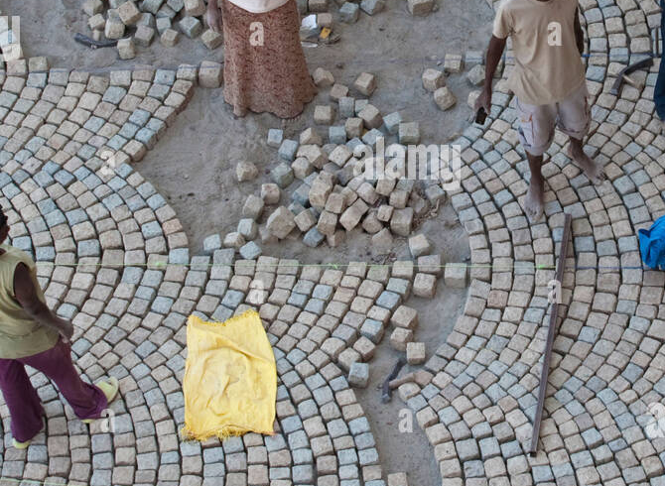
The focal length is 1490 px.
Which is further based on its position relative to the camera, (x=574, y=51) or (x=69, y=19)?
(x=69, y=19)

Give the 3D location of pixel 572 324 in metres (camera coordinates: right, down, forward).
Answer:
(1.31, 0.45, 8.10)

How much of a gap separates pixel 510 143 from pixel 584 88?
854mm

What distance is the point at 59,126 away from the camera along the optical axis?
30.8 feet

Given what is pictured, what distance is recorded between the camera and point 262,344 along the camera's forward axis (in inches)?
321

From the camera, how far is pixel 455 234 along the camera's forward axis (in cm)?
862

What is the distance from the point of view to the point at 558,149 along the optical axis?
8902 millimetres

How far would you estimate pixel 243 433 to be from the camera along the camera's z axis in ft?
25.6

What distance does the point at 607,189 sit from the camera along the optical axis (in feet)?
28.4

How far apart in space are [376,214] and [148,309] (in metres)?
1.42

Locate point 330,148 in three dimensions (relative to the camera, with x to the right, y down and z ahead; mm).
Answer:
(-15, -579, 9080)

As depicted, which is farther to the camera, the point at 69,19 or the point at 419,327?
the point at 69,19

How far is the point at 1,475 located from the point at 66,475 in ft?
1.08

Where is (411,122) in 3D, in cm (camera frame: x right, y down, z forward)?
(48, -74, 905)

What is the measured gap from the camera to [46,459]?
7798mm

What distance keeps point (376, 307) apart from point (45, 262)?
1.95 metres

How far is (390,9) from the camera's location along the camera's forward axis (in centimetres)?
989

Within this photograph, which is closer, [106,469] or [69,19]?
[106,469]

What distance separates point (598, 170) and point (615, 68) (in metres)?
0.86

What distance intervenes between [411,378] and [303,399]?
592mm

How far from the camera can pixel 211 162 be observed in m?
9.20
